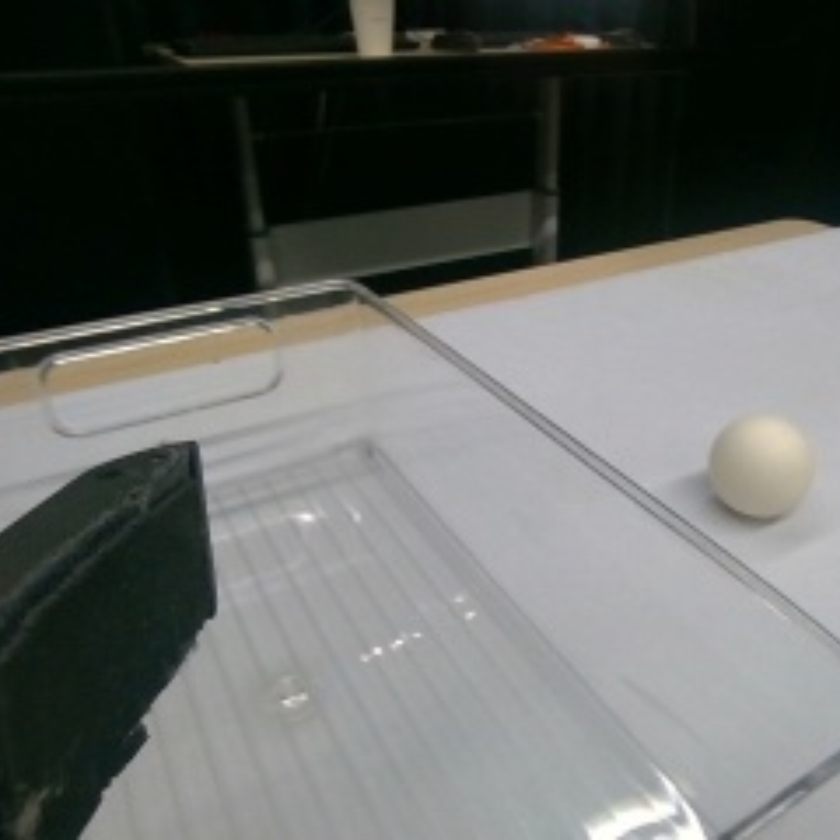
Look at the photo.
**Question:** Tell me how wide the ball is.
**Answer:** About 3.9 cm.

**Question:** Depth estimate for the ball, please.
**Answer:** I'd say 28.2 cm.

